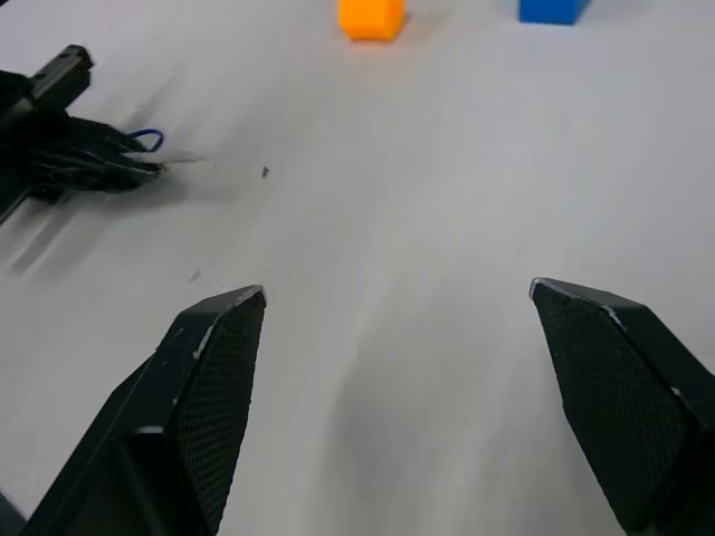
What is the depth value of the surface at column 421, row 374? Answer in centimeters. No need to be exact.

15 centimeters

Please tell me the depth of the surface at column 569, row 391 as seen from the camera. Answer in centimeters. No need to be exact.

9 centimeters

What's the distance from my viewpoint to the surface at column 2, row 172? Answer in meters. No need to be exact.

0.21 meters

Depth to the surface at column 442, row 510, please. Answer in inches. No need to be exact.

5 inches

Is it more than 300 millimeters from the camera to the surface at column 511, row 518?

no

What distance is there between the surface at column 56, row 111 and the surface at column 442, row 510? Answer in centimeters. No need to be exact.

25 centimeters

